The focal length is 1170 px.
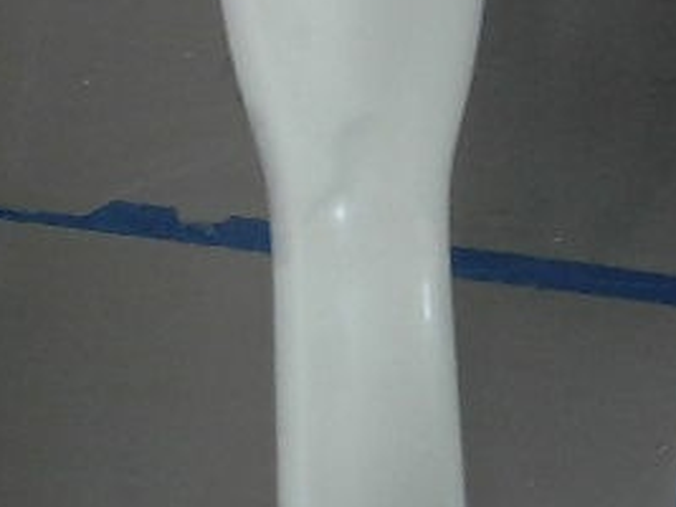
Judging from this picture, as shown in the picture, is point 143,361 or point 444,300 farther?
point 143,361

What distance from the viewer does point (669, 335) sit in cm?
40.4

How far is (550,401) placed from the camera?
394 millimetres

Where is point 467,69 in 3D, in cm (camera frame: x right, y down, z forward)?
(1.6, -2.4, 15.1)

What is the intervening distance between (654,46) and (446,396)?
0.283 meters

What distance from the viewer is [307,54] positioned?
14.4 centimetres

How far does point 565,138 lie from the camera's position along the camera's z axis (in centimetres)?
39.1

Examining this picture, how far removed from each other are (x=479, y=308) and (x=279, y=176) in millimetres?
247

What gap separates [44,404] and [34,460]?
1.7 centimetres

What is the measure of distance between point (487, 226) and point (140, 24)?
0.128 metres

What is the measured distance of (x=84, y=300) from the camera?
35.3 cm

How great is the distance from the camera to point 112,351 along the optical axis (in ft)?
1.168

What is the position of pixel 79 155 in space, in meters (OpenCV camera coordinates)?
(-0.078, -0.029, 0.351)

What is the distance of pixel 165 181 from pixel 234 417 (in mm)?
77

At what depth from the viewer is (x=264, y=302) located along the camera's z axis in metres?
0.368

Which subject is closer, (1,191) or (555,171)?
(1,191)

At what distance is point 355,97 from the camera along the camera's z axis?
0.144m

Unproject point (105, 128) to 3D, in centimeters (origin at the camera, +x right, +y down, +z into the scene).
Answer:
(-7.1, -3.8, 35.2)

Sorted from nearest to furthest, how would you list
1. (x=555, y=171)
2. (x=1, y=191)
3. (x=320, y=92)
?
(x=320, y=92) → (x=1, y=191) → (x=555, y=171)

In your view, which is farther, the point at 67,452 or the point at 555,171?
the point at 555,171

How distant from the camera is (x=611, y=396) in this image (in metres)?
0.400

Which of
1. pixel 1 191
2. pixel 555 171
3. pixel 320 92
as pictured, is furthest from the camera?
pixel 555 171
